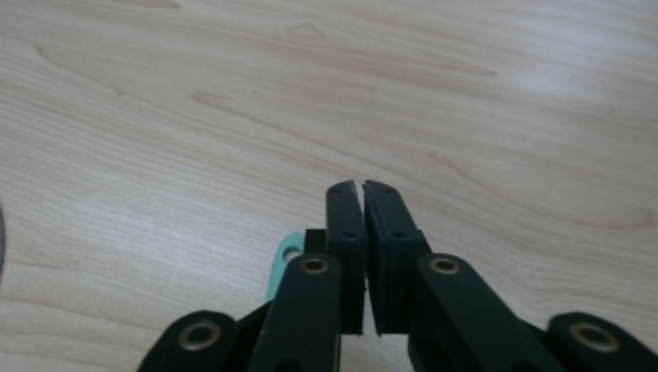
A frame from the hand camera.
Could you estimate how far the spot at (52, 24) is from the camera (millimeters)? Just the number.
187

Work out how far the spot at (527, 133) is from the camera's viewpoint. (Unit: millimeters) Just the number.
164

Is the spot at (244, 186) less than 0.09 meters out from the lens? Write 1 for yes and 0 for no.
0

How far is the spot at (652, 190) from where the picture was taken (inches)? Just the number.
6.1

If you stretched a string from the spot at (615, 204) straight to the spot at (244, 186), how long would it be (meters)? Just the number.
0.162

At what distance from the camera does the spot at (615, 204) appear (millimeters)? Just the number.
151

